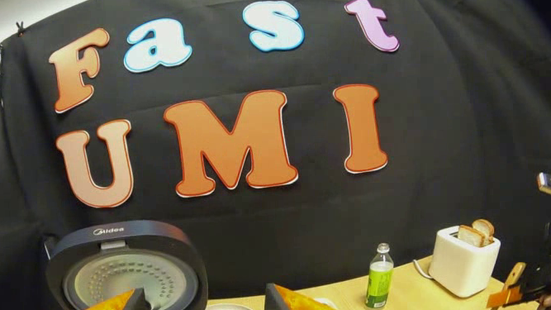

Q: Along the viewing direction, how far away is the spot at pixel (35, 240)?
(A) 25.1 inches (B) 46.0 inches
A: A
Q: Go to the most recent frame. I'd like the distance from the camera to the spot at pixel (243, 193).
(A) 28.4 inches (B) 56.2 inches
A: A
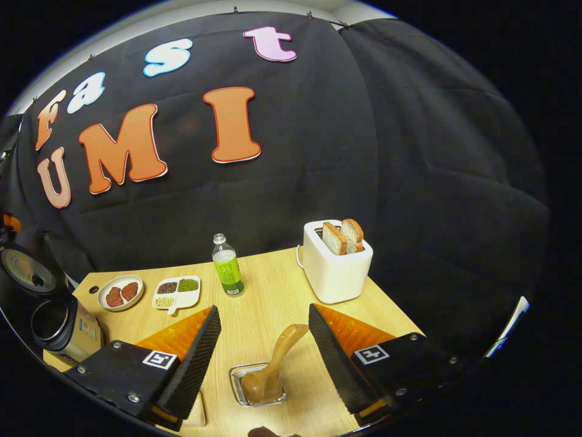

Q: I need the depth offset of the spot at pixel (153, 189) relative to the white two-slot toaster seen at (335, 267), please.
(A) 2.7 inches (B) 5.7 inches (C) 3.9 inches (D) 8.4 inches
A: B
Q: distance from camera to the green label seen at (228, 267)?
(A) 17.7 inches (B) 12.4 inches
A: A
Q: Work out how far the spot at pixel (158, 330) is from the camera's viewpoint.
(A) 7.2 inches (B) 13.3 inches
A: B
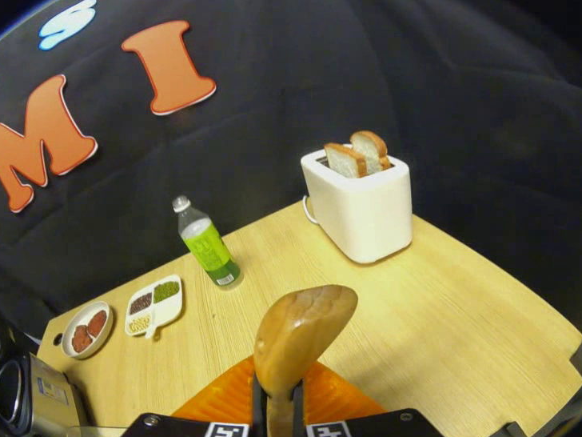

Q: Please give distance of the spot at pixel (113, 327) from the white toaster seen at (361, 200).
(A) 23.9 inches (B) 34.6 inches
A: A
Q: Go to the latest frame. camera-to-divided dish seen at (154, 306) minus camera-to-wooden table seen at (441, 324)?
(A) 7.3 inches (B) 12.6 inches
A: A
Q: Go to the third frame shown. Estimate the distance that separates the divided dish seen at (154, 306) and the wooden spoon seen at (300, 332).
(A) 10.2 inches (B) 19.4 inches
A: B
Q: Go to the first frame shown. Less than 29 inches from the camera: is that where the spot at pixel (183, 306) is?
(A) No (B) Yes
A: B
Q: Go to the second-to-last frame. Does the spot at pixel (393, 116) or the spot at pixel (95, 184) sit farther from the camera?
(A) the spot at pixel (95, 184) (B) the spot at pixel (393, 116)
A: B
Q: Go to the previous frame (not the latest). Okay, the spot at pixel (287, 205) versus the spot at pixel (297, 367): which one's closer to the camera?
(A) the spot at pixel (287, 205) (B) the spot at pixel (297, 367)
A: B
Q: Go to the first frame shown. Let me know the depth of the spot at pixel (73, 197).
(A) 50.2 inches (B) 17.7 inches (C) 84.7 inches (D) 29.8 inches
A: D
